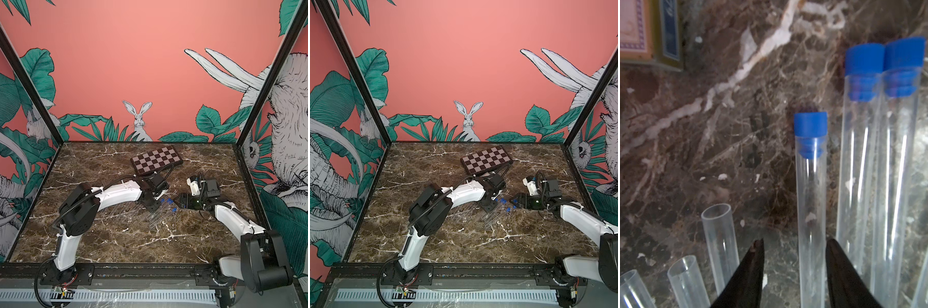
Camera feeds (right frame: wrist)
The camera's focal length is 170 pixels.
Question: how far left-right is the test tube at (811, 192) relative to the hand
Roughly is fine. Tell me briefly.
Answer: Maybe 10 mm to the right.

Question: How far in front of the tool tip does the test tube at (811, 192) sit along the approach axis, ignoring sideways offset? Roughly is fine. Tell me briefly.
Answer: 14 mm or so.

